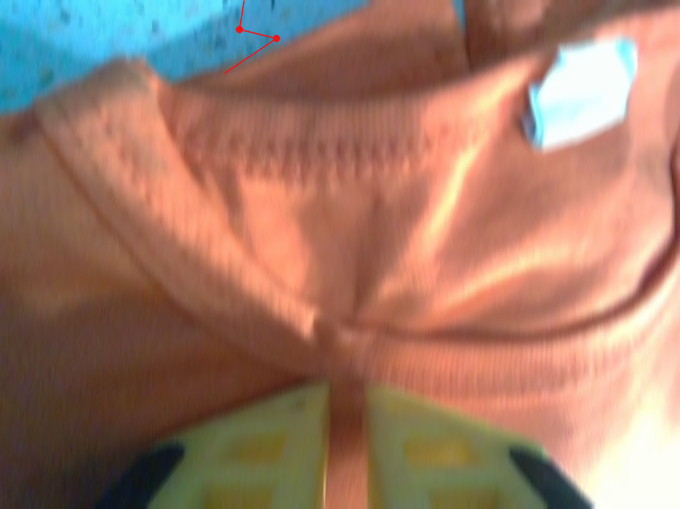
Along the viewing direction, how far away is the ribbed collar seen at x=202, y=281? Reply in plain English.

It's about 7.0 centimetres away.

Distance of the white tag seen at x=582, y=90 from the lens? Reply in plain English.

That's 8.0 centimetres.

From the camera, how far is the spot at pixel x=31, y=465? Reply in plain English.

Approximately 6.7 centimetres.

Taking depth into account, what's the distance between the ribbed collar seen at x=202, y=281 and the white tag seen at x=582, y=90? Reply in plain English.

Approximately 8.0 centimetres.

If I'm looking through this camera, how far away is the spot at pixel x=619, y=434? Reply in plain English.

10.2 centimetres, roughly.

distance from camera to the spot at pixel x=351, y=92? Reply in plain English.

I'd estimate 8.5 centimetres.

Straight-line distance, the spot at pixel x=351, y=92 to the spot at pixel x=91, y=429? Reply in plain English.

Roughly 7.8 centimetres in a straight line.

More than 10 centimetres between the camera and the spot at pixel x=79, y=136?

no

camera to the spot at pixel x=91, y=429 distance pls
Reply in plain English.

Somewhere near 6.8 centimetres.

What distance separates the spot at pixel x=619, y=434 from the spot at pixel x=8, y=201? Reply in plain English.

Best guess: 13.8 centimetres.

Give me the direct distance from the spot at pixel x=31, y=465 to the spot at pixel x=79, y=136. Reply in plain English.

That's roughly 5.4 centimetres.

